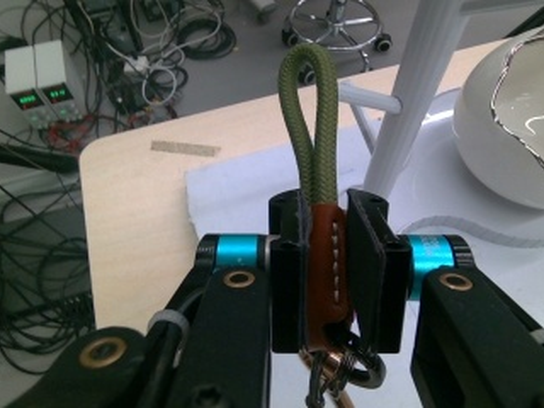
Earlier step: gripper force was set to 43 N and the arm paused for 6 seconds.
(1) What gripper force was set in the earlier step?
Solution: 43 N.
(2) Depth of the white peg stand at (419, 92) from the viewer, in cm? A rough figure will do. Say it as you would aloud.
Solution: seventeen centimetres
(3) Give me the depth of the point at (145, 259). (in cm) A rough figure will do. Say it as you would aloud.
Solution: thirty-one centimetres
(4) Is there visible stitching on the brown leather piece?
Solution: Yes, light-coloured stitching runs along the brown leather.
(5) What distance is there between the white peg stand at (419, 92) and the point at (257, 215), in cm? A rough figure will do. Say it as you would aloud.
Solution: seventeen centimetres
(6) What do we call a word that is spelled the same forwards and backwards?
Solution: A word spelled the same forwards and backwards is called a palindrome.
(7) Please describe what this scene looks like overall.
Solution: A black gripper with blue parts is holding a green cord loop with a brown leather piece above a light wooden table. A white stand and a shiny white bowl are on the right. Cables and a power supply with green digits are on the left, and the base of a wheeled chair or stool is at the top.
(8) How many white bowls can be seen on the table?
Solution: There is one white bowl on the table.
